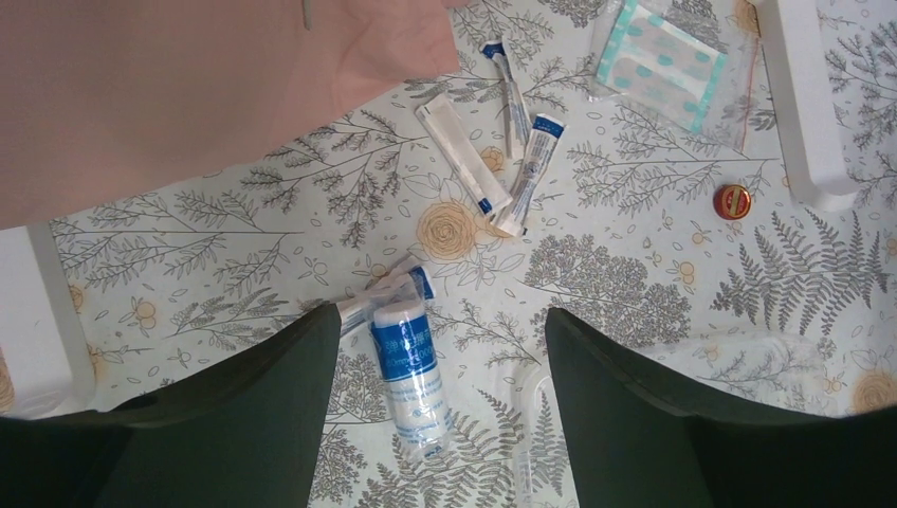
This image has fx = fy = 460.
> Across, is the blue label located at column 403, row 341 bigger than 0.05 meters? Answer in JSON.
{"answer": false}
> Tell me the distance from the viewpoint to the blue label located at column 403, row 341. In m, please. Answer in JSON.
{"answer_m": 0.262}
